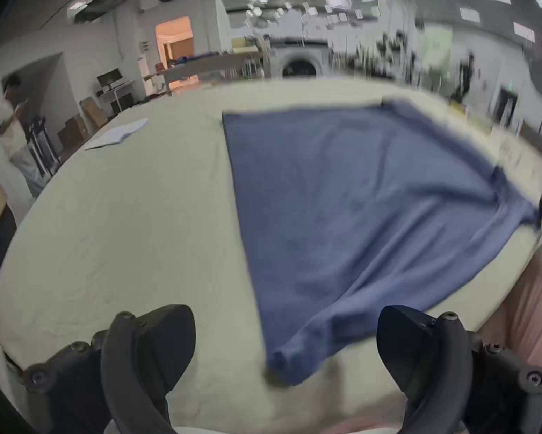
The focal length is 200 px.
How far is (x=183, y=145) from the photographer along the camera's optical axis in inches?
13.76

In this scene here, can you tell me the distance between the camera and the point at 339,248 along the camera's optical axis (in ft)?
0.598

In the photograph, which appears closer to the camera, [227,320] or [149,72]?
[227,320]

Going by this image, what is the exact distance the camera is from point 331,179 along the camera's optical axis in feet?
0.820

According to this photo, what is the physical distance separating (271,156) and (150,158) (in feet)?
0.781

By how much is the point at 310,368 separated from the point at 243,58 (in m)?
1.925

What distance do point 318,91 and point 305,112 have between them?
29.3 cm

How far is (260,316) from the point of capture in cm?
14.6

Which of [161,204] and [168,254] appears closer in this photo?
[168,254]

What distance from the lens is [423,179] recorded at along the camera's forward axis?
24.0 centimetres

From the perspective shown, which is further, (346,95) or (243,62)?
(243,62)

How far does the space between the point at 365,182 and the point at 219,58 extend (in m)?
1.727

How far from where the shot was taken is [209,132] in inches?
15.02

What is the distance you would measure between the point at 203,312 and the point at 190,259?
56 mm

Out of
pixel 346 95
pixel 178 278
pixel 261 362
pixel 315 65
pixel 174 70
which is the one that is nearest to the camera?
pixel 261 362

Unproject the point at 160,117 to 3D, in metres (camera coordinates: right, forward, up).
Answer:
(-0.359, 0.521, 0.313)

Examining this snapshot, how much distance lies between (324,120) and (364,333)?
0.397m

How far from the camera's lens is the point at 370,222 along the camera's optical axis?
0.655 ft

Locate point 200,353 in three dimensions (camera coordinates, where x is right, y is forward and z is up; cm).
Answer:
(-5.7, 12.6, -10.6)

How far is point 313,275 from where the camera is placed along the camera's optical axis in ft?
0.545

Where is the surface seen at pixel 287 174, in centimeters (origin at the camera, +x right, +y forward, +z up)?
(2.2, 26.1, 5.7)

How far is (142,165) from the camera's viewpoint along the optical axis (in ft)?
1.034

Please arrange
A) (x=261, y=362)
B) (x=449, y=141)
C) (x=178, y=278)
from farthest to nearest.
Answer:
(x=449, y=141) > (x=178, y=278) > (x=261, y=362)
